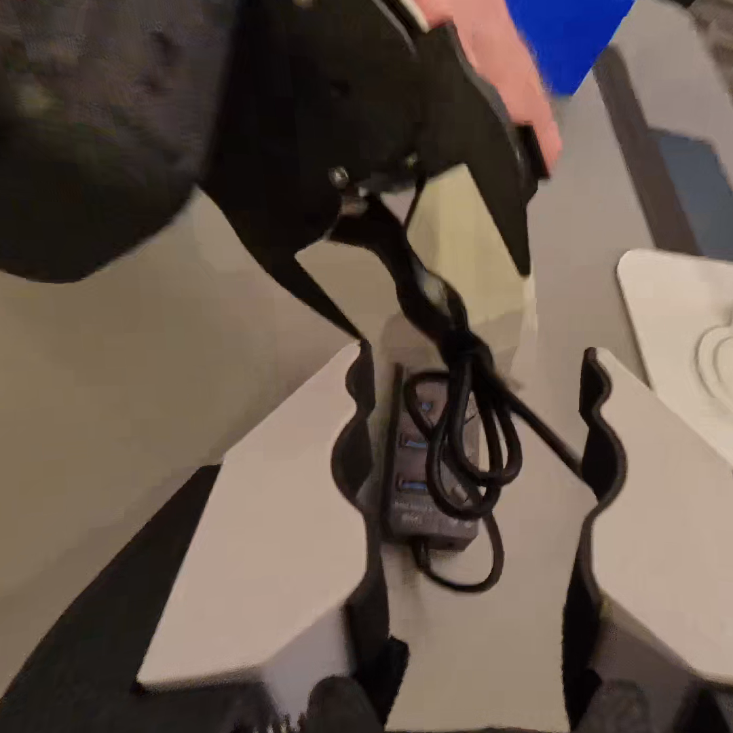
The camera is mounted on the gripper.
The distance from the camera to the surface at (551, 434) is one hundred fifty-six millimetres.
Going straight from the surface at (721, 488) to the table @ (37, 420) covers two hundred eighty-three millimetres.
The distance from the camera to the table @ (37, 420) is two hundred eighty millimetres.
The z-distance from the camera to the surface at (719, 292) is three hundred ninety-one millimetres.
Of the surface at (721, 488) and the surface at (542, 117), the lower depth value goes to the surface at (721, 488).
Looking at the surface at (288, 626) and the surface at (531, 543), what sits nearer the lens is the surface at (288, 626).
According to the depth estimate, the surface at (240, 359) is three hundred ten millimetres from the camera.
